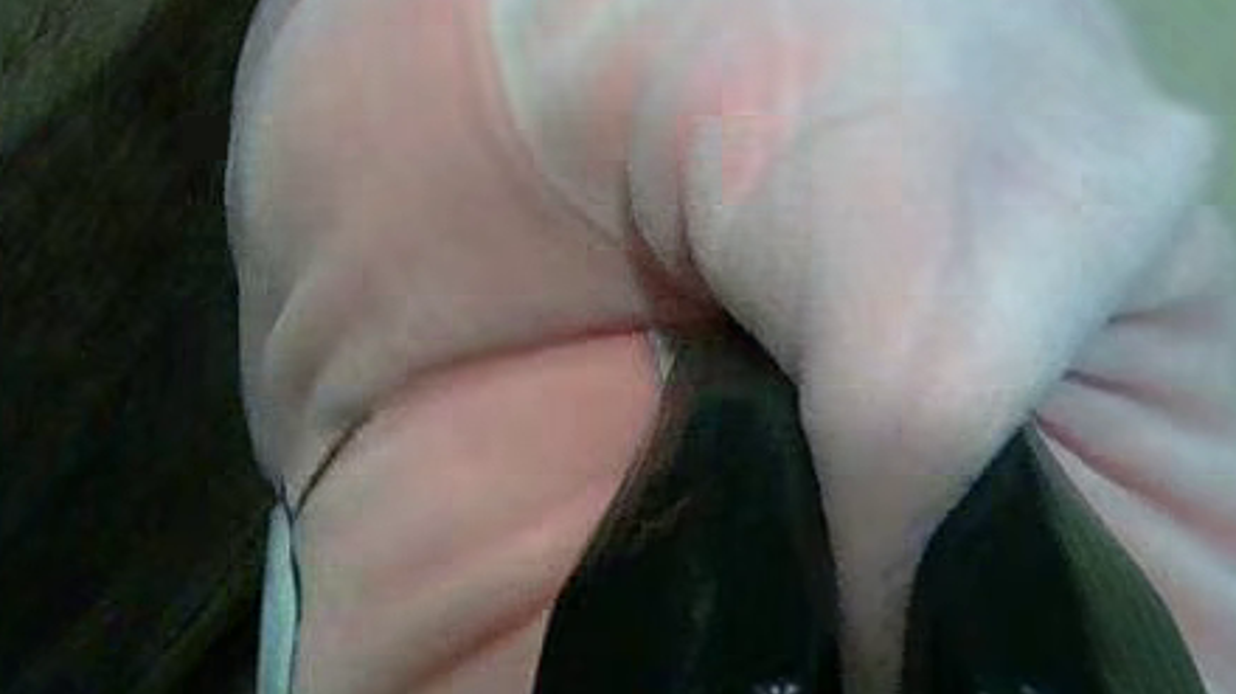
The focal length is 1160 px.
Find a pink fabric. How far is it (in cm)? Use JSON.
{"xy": [669, 18], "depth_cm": 10.1}
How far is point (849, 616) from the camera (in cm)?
6.9
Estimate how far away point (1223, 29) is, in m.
0.552
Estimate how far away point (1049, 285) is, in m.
0.080
